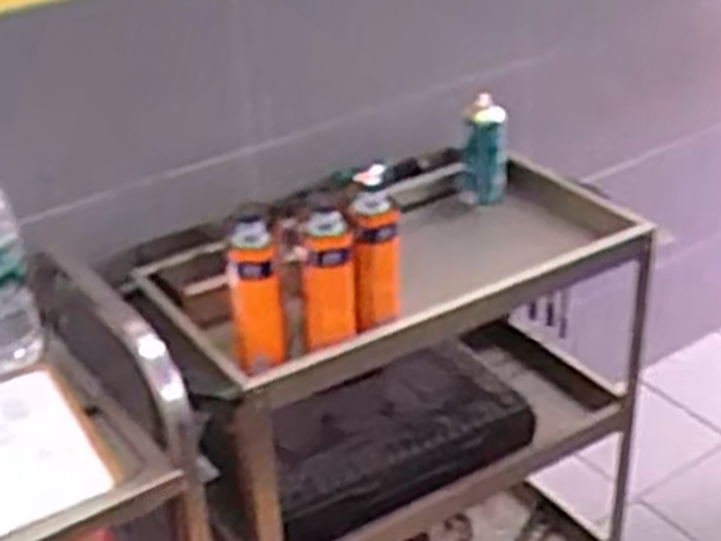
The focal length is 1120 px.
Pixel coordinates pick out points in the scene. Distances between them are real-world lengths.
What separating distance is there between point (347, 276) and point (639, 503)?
118.1cm

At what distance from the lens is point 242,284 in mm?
1424

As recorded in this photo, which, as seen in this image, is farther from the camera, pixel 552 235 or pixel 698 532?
pixel 698 532

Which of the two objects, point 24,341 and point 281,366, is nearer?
point 281,366

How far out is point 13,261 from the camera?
152.3 centimetres

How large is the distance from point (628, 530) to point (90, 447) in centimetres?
130.5

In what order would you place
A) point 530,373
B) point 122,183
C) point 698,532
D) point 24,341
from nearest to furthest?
point 24,341 → point 122,183 → point 530,373 → point 698,532

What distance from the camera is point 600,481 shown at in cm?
232.4

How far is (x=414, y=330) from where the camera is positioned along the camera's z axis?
1.521 m

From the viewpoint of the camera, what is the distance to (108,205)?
5.727ft

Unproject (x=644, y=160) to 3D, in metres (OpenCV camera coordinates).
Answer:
(0.624, -0.243, 2.459)

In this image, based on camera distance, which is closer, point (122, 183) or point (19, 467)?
point (19, 467)

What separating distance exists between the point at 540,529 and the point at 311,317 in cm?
88.9

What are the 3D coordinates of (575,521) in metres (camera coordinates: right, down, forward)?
(0.416, 0.486, 2.177)

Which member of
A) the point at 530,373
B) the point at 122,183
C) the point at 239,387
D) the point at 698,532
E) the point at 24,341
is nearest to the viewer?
the point at 239,387

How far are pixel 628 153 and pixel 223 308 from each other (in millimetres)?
1225

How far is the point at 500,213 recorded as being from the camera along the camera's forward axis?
6.137 feet

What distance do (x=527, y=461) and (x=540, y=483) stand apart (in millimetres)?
477

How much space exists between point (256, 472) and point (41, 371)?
1.094 feet

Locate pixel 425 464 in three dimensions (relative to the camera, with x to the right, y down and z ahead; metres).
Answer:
(0.099, 0.298, 1.727)

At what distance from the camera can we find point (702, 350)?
2.798 metres

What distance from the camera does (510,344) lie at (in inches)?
79.43

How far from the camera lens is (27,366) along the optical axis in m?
1.580
